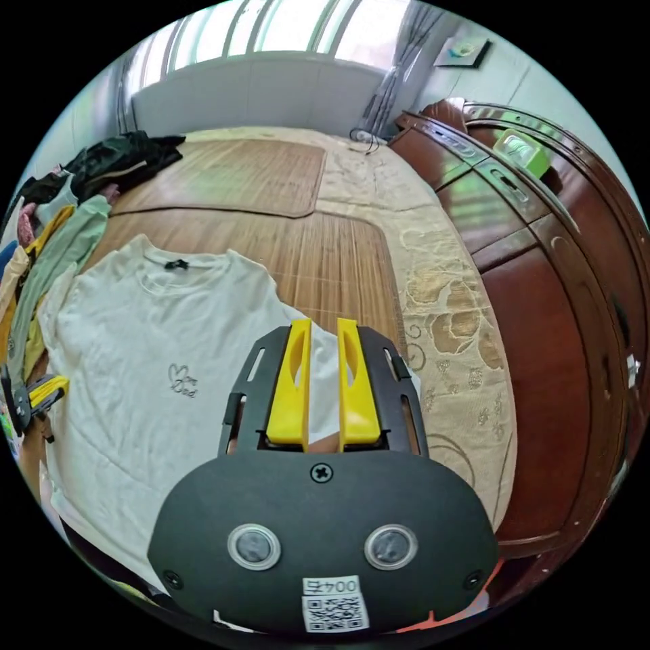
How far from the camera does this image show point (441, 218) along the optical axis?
1.300 feet

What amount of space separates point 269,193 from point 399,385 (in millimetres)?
527

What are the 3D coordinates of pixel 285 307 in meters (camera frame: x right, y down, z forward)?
(-0.058, -0.033, 0.280)

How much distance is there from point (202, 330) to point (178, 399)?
10.6 cm

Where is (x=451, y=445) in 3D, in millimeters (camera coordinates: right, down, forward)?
(205, 184, 226)

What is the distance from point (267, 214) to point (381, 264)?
276mm

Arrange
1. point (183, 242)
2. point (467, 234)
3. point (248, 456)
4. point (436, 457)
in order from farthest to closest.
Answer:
point (467, 234)
point (183, 242)
point (436, 457)
point (248, 456)

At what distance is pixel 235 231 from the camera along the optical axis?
33.2 cm

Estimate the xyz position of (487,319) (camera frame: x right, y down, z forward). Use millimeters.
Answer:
(308, -19, 275)

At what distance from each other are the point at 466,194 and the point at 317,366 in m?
0.628

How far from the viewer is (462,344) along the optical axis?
27.9 centimetres

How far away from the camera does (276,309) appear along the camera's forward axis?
27.8 centimetres

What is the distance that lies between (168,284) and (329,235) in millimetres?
332

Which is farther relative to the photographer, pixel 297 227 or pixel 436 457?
pixel 297 227

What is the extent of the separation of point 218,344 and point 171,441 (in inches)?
6.16

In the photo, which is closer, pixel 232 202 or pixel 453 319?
pixel 453 319

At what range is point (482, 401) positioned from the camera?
229 millimetres

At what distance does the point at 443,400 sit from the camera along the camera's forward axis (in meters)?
0.259

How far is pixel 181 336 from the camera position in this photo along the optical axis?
234 mm

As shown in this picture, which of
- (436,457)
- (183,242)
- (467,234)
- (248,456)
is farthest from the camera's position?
(467,234)

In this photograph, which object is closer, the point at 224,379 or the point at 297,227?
the point at 224,379

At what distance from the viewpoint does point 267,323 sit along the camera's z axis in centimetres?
27.1

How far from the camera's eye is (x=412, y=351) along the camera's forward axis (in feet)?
0.995
